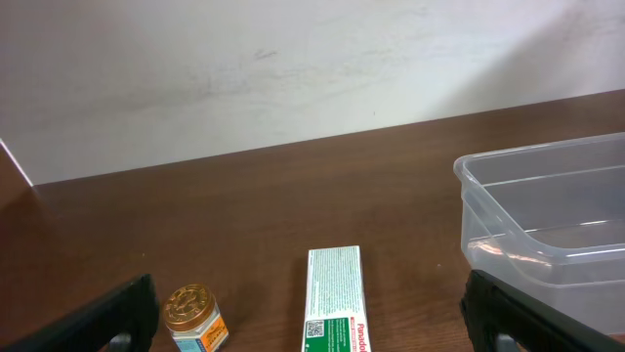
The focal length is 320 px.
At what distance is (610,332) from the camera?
9.01 inches

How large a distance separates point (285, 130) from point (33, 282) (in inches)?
17.02

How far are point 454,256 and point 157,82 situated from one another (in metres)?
0.547

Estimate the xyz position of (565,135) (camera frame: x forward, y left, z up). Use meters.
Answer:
(0.501, -0.403, 0.067)

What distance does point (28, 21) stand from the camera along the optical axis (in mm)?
506

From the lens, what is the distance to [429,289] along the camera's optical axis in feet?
0.955

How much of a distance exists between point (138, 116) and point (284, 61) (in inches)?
11.59

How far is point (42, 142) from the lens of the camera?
603mm

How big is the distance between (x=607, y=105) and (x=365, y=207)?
529mm

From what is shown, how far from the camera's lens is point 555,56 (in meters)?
0.582

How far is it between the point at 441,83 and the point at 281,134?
319 mm

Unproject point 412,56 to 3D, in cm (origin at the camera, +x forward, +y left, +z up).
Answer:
(56.7, -17.8, 21.7)

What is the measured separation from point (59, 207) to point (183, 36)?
36.1 centimetres

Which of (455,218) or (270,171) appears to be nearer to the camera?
(455,218)

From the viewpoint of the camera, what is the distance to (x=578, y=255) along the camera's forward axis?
0.191 metres

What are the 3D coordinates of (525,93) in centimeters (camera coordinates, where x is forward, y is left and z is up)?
(61.5, -41.5, 16.4)

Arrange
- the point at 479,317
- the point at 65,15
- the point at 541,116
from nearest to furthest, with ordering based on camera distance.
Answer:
the point at 479,317 → the point at 65,15 → the point at 541,116

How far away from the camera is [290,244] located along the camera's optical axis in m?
0.371

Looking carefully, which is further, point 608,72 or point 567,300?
point 608,72

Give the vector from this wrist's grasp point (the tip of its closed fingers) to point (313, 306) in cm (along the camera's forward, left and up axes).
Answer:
(16.4, -0.1, -7.2)

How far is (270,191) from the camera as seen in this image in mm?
483

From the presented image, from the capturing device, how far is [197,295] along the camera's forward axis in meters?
0.253

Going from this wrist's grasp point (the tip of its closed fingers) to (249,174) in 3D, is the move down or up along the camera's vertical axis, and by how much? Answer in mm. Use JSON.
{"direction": "up", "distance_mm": 38}

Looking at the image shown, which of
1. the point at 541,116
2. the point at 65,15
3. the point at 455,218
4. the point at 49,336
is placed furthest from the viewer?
the point at 541,116

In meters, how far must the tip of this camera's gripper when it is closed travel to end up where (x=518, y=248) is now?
0.174

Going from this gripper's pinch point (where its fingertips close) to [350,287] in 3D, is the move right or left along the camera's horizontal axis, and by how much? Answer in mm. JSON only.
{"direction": "right", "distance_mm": 32}

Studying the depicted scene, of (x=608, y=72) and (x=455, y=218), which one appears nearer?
(x=455, y=218)
